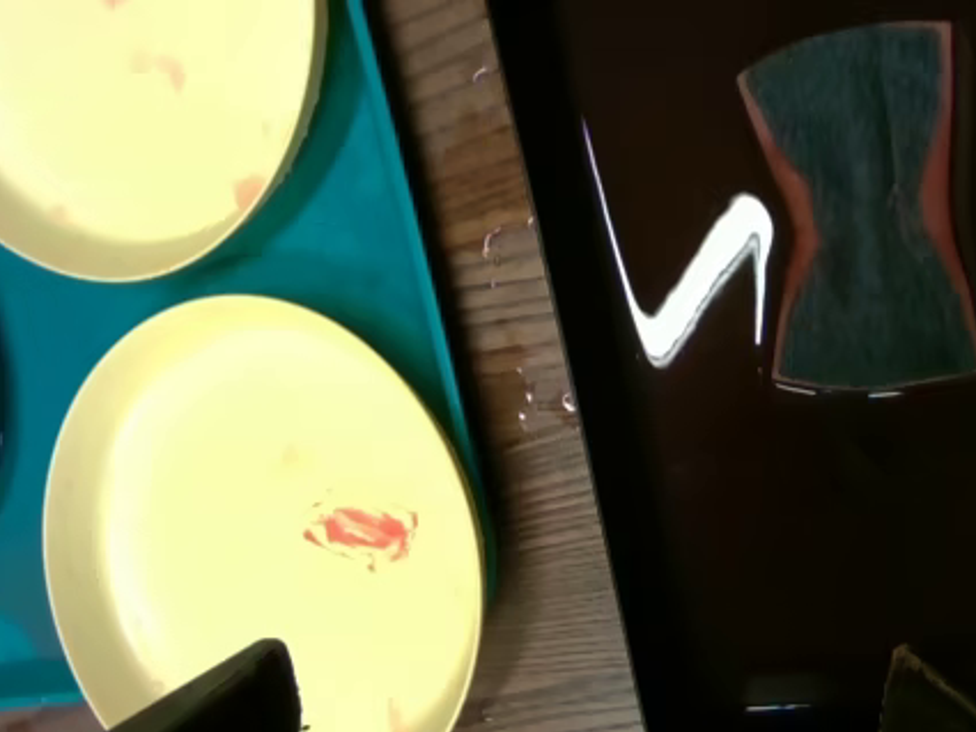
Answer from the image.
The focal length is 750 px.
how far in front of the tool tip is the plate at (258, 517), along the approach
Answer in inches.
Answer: 6.4 inches
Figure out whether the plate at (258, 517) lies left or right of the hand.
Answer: left
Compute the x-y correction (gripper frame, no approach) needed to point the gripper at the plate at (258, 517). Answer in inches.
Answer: 4.8 inches to the left and 3.2 inches down
